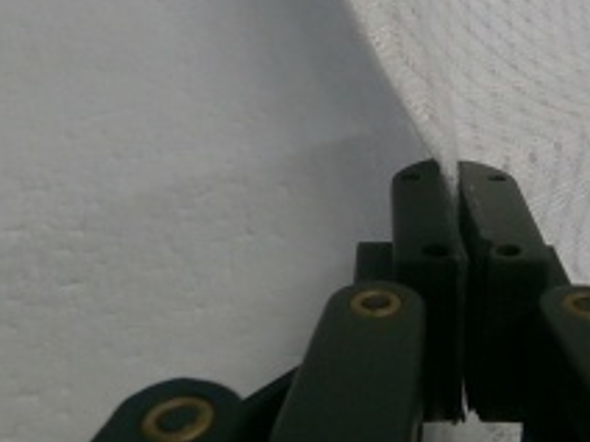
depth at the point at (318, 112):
12.8 cm.
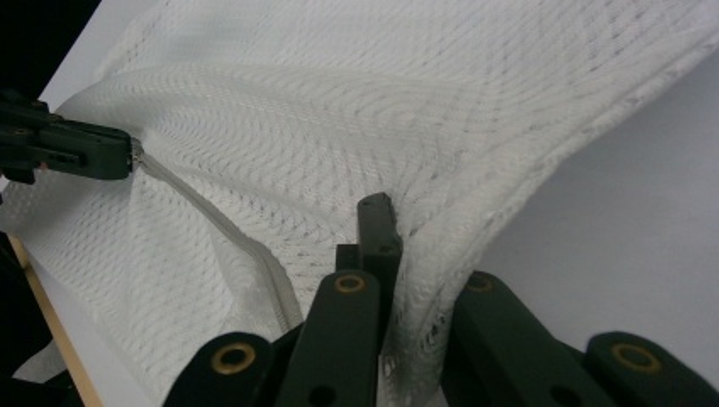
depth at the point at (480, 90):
12.3 cm.
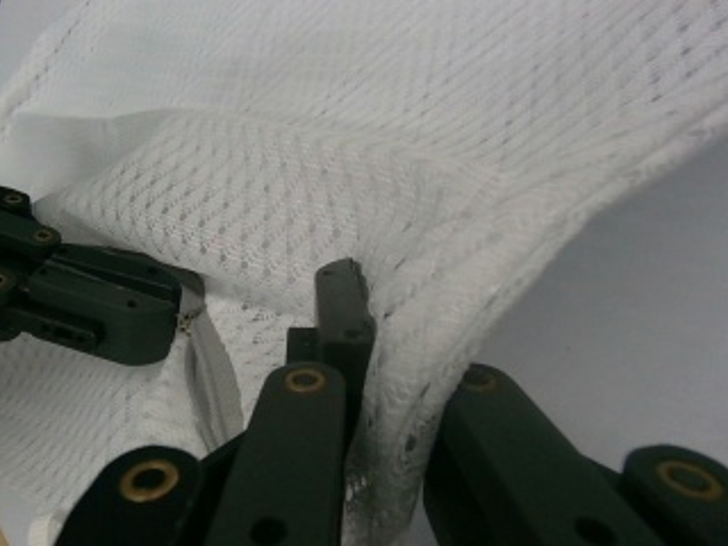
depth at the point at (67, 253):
15.8 cm.
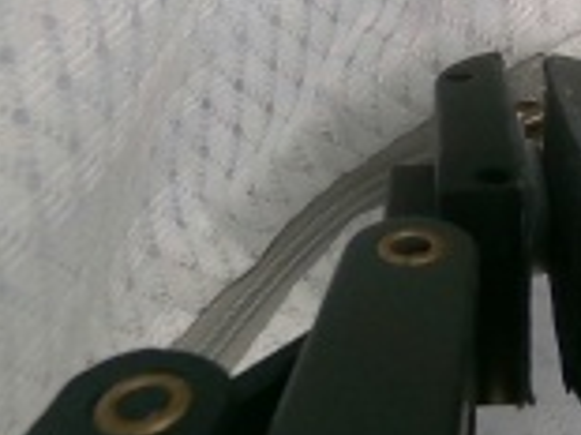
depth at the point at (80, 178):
12.8 cm.
